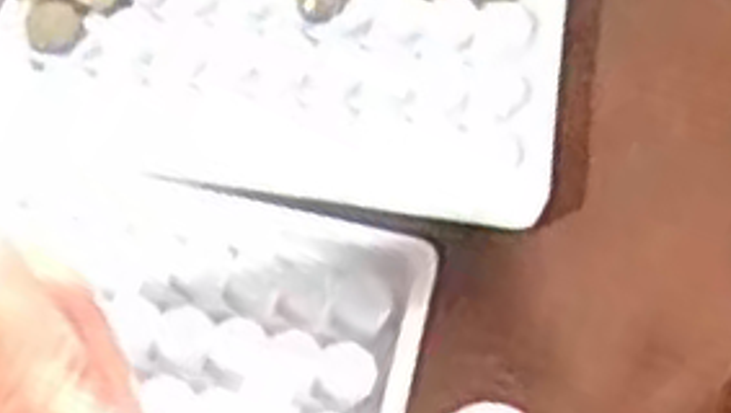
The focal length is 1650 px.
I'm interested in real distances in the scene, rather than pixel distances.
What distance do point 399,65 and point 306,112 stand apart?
0.02 meters

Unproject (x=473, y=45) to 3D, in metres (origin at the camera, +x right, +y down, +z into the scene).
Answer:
(0.024, -0.036, 0.370)

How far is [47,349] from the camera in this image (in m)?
0.20

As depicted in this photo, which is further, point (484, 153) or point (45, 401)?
point (484, 153)

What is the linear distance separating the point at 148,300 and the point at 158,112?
42 mm

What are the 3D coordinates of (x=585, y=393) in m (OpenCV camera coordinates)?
(0.046, 0.039, 0.348)

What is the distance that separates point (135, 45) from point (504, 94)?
0.08 meters

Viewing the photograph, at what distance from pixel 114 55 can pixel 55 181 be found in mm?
31

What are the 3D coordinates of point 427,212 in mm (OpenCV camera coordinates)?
(13, 1, 356)

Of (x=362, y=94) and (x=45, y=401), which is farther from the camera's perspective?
(x=362, y=94)

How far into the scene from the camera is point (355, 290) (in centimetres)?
35.5

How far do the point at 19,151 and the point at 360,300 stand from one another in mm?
81

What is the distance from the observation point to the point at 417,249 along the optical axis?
35.6 centimetres

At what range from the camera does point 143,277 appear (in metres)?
0.35

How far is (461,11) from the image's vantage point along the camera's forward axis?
0.37 metres

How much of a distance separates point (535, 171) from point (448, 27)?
40mm

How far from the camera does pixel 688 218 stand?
36.9cm

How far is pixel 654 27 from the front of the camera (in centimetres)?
39.4

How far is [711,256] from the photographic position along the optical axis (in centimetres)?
36.6

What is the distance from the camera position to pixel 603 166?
0.37 meters
